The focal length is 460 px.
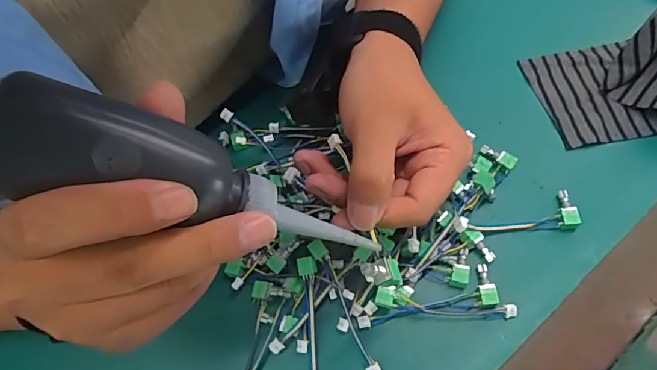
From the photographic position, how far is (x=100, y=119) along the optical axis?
6.58 inches

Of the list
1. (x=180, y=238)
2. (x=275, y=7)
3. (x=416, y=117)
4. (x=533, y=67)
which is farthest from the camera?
(x=533, y=67)

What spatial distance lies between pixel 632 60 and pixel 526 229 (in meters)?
0.170

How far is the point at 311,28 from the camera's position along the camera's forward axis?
1.069 ft

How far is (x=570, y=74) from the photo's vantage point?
394 millimetres

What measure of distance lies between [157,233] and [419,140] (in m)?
0.151

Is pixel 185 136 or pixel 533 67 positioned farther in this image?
pixel 533 67

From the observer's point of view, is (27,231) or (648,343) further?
(648,343)

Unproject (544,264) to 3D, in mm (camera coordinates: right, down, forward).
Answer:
(152, 56, 323)

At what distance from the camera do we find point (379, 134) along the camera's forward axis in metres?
0.243

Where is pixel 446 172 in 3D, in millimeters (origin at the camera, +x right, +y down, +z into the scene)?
(66, -7, 255)

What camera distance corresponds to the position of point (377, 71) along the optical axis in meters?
0.270

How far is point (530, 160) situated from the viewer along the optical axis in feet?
1.191

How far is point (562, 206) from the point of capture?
0.338m

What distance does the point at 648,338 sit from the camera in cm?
31.8

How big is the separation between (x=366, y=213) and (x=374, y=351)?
0.374 feet

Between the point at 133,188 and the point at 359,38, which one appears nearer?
the point at 133,188

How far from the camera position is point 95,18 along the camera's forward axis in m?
0.298

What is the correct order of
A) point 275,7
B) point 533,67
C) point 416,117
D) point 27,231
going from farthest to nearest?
point 533,67
point 275,7
point 416,117
point 27,231

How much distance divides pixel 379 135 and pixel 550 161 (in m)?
0.187

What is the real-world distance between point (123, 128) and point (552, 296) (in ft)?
0.939

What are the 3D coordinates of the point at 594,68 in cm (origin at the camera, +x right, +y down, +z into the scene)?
(22.8, -10.0, 39.4)
